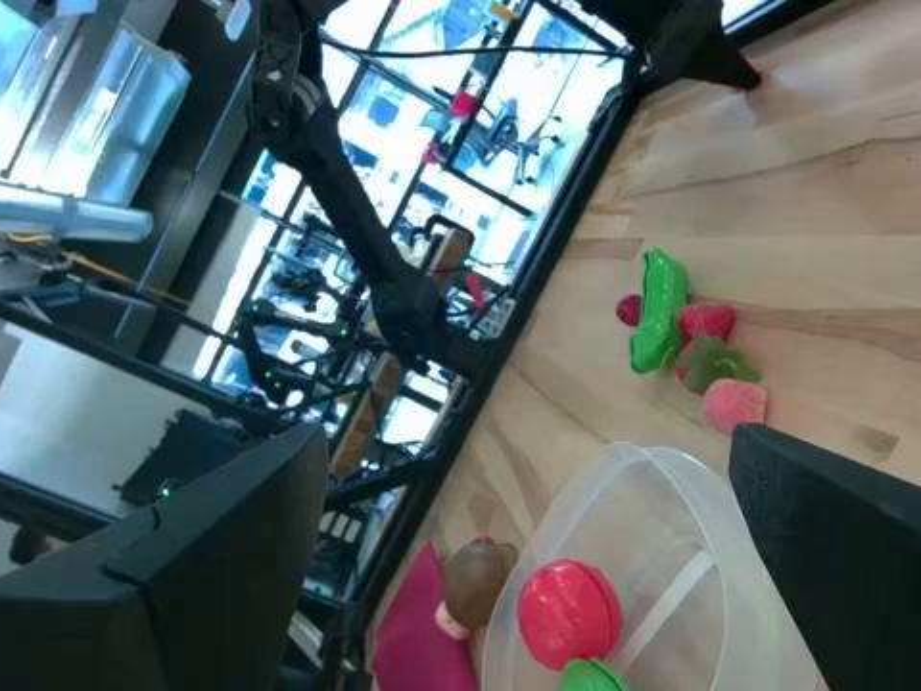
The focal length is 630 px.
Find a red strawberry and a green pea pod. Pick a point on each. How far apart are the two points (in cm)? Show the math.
Red strawberry: at (707, 317), depth: about 36.8 cm
Green pea pod: at (655, 344), depth: about 40.1 cm
Difference in the image plane: about 2.7 cm
Depth difference = 40.1 - 36.8 = 3.3 cm
Straight-line distance = sqrt(difference in the image plane^2 + depth difference^2) = sqrt(2.7^2 + 3.3^2) = 4.3 cm
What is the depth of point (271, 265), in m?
4.179
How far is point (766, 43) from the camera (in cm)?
50.7
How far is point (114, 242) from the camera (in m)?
4.084
